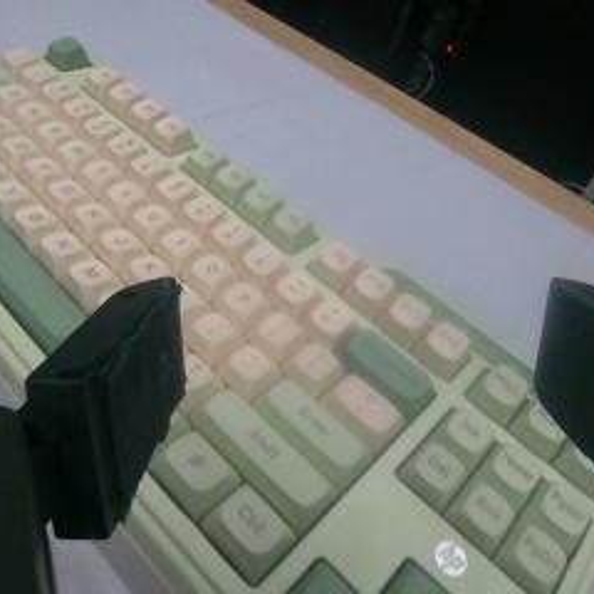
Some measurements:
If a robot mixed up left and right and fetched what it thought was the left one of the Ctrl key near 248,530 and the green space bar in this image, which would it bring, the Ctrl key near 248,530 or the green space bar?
the Ctrl key
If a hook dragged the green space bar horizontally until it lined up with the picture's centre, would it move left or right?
right
